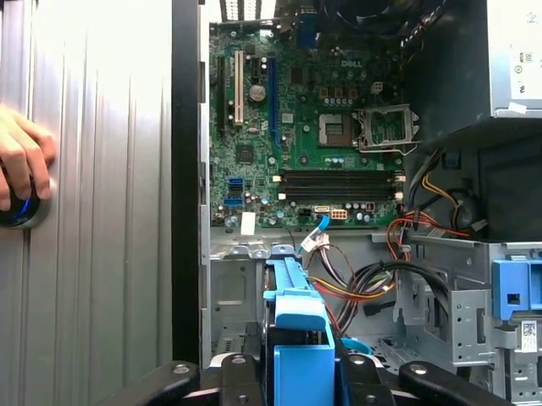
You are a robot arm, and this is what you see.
Range to pixel (x=411, y=101)? [cm] Roughly is fine. Leave out the unit.
41

Range to pixel (x=214, y=230)? [cm] Roughly is fine. Leave out the unit.
40

Range to pixel (x=403, y=342)? [cm] Roughly is fine. Leave out the unit.
41

Range to pixel (x=117, y=139)? [cm] Roughly is fine. Leave out the unit.
41

Range to pixel (x=239, y=131)? [cm] Roughly is fine. Leave out the unit.
40

Range to pixel (x=419, y=293)? [cm] Roughly is fine. Leave out the unit.
37

Give an estimate of the distance between pixel (x=419, y=293) and pixel (x=411, y=101). [cm] Roughly is fine. Leave out the unit.
23

depth of pixel (x=97, y=267)
[cm] Roughly is fine. Leave out the unit.
40

